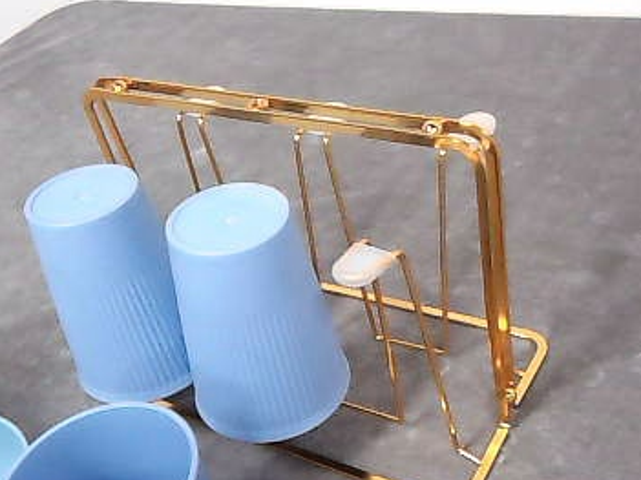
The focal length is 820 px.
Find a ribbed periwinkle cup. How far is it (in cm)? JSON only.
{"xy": [269, 365], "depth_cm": 38.1}
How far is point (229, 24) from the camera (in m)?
0.88
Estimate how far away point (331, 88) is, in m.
0.73
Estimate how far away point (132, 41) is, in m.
0.90
